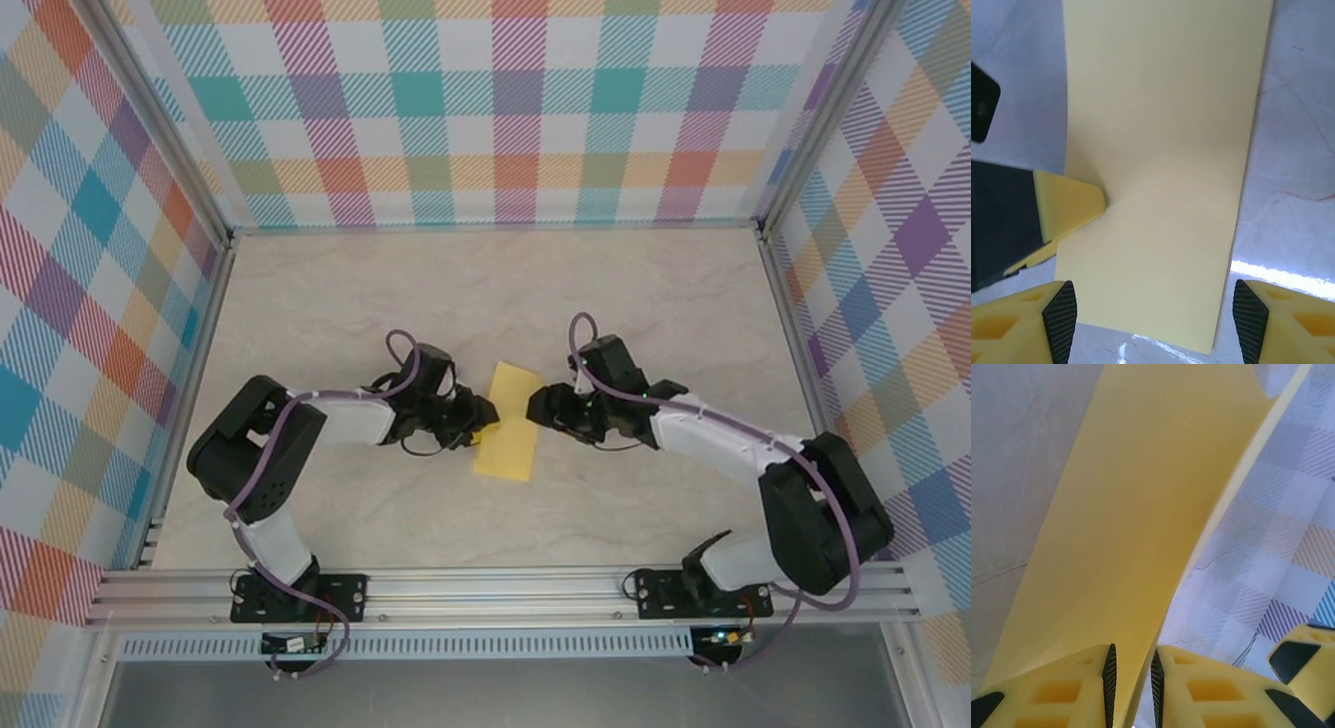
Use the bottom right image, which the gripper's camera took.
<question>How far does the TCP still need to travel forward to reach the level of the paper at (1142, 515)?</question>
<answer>3.4 cm.</answer>
